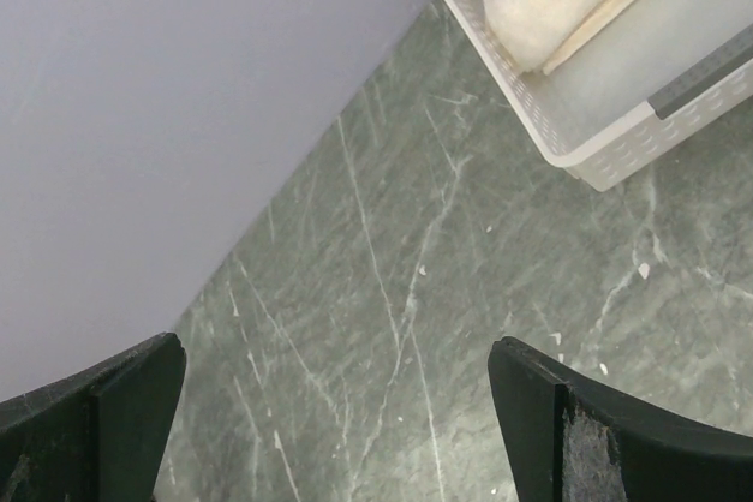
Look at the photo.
**Relative distance to fingertips: is the towel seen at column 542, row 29 or the white slotted basket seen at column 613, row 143 closer?**
white slotted basket

